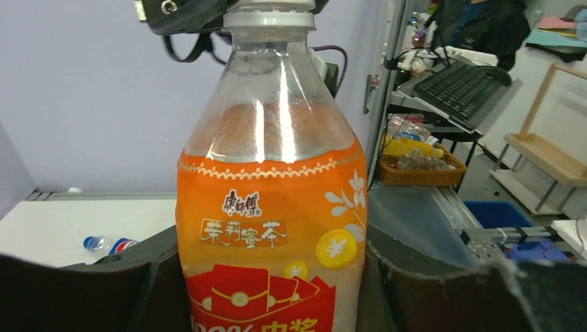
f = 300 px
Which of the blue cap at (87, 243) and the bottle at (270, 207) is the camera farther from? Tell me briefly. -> It's the blue cap.
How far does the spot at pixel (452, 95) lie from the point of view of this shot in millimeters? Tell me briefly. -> The spot at pixel (452, 95) sits about 629 mm away.
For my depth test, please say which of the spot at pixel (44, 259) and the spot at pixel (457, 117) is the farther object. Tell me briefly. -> My answer is the spot at pixel (44, 259).
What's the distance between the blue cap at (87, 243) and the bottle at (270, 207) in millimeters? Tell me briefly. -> ~820 mm
